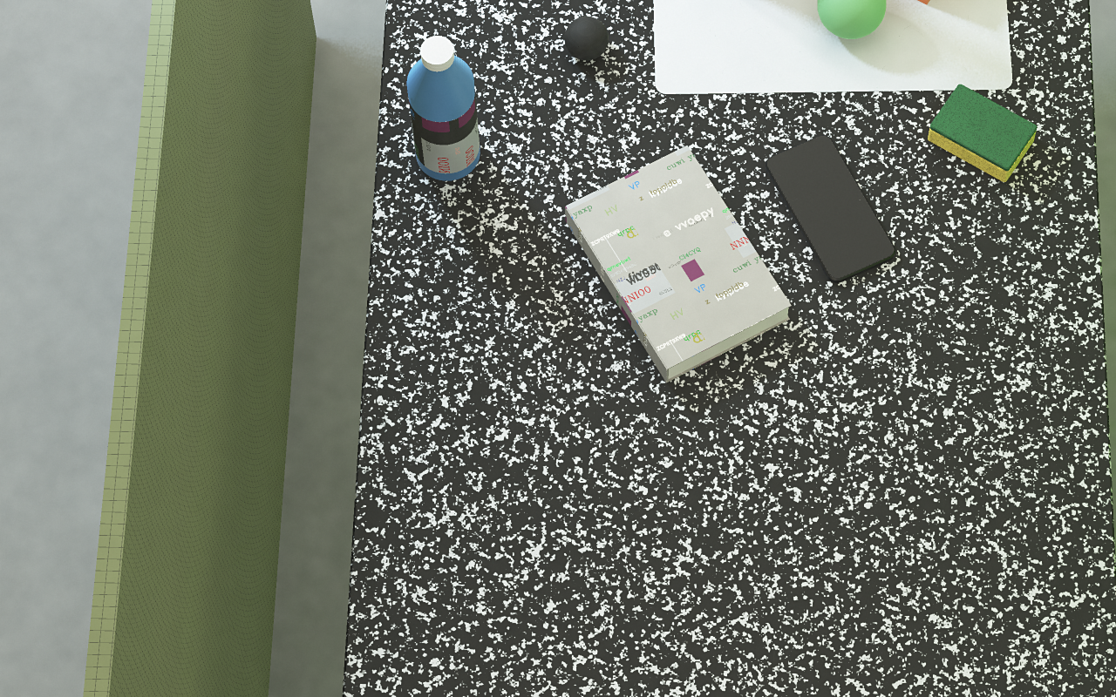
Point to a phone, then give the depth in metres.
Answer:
[830, 209], 2.967 metres

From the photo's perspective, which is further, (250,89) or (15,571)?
(15,571)

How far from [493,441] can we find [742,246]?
0.30m

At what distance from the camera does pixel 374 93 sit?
146.91 inches

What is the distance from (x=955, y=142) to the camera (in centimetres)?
297.6

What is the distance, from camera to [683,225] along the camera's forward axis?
2938mm

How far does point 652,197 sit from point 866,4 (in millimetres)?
283

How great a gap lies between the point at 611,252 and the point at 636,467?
0.21 meters

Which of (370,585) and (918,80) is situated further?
(918,80)

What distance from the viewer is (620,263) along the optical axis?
2923 millimetres

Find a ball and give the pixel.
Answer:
(586,38)

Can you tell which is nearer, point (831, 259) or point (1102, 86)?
point (831, 259)

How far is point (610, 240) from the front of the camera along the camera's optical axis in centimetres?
293.3

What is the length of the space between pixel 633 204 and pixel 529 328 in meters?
0.15

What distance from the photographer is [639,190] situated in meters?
2.96

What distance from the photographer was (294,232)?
3574 millimetres

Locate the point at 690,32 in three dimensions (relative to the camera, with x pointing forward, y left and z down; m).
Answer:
(3.061, -0.129, -0.309)

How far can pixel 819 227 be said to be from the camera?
2.96 metres

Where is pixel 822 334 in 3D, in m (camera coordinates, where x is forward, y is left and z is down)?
(2.921, -0.247, -0.013)
